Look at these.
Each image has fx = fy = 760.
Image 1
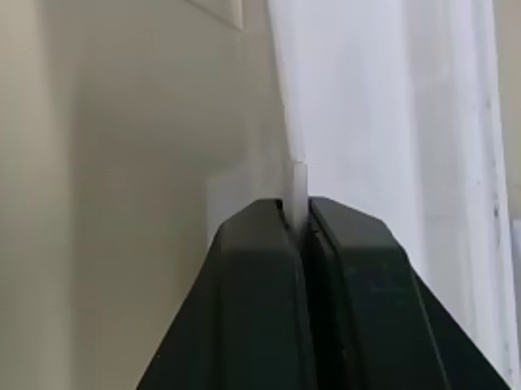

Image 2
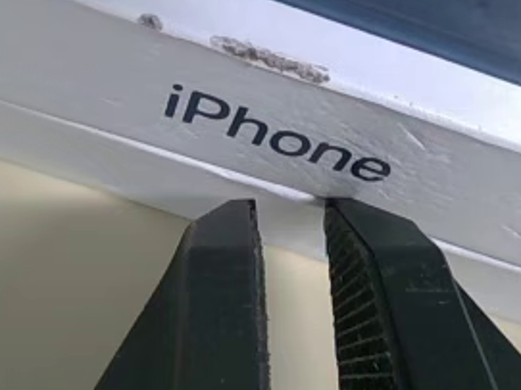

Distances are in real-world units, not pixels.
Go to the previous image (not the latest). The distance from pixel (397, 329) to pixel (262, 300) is 12 millimeters.
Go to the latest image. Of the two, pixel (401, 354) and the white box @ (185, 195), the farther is the white box @ (185, 195).
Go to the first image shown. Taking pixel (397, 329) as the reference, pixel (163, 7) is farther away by 176 millimeters.
